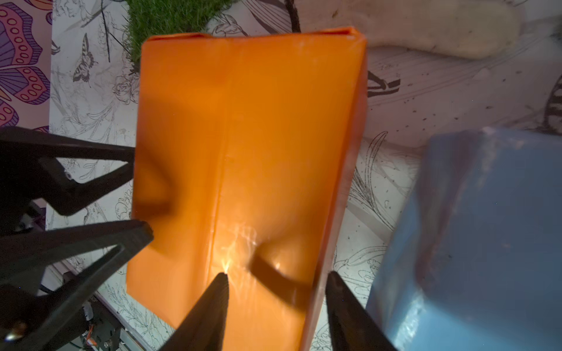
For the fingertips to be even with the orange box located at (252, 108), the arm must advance 3.7cm.
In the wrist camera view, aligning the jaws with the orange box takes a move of 1.2cm left and 7.0cm up.
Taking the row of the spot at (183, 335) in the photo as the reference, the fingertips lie above it.
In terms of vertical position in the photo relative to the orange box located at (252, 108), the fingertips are further down.
